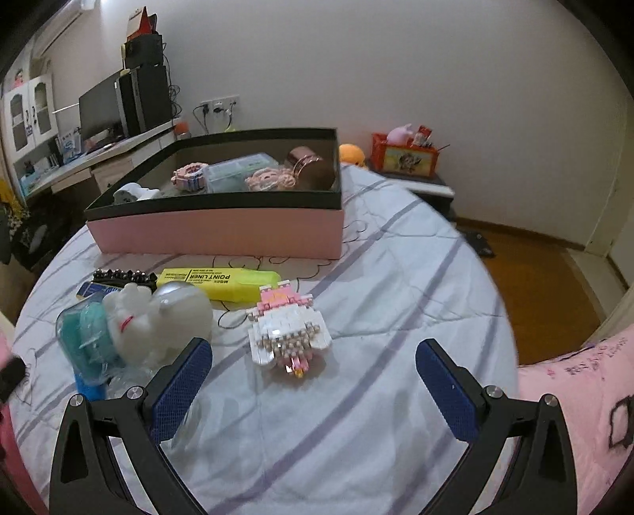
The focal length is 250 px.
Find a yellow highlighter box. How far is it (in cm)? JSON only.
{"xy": [216, 282], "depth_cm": 16.1}
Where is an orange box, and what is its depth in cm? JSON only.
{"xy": [404, 159], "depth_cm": 104.4}
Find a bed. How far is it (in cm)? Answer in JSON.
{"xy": [377, 277], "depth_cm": 17.7}
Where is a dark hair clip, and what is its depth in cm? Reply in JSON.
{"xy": [123, 275], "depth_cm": 17.1}
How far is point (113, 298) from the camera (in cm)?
10.8
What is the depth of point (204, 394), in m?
0.115
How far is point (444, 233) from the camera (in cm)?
22.1
